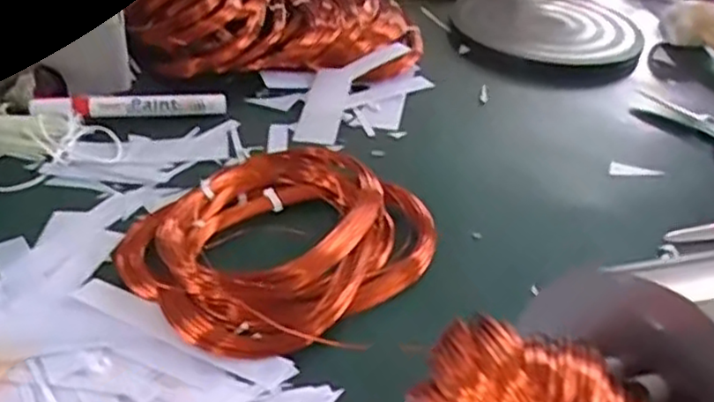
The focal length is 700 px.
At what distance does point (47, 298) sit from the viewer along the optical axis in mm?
383

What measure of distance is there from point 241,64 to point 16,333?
0.334 meters

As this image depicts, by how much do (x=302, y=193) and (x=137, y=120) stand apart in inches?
6.60

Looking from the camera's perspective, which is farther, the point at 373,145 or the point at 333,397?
the point at 373,145

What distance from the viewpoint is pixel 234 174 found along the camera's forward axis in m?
0.468

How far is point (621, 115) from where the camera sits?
2.025ft

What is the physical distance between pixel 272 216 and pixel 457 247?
0.122 m

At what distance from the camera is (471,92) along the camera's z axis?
634 mm

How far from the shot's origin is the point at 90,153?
504 millimetres

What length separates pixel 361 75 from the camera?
2.051 ft

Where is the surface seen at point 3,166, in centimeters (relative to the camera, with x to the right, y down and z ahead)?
(-24.6, -2.4, 48.9)

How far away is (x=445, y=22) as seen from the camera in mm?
759

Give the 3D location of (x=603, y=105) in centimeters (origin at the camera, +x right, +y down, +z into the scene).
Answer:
(22.2, -8.6, 63.3)

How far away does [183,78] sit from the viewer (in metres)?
0.617

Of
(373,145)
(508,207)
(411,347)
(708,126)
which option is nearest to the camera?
(411,347)

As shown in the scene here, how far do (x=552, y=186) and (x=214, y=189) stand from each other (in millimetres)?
237

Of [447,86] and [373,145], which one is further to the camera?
[447,86]

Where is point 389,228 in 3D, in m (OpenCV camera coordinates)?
(0.021, 0.018, 0.454)

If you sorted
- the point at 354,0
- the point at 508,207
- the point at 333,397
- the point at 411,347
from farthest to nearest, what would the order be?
the point at 354,0
the point at 508,207
the point at 411,347
the point at 333,397

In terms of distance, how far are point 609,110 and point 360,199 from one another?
11.33 inches

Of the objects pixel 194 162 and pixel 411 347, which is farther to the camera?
pixel 194 162

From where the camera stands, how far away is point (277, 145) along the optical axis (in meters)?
0.533

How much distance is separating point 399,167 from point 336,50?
174 millimetres
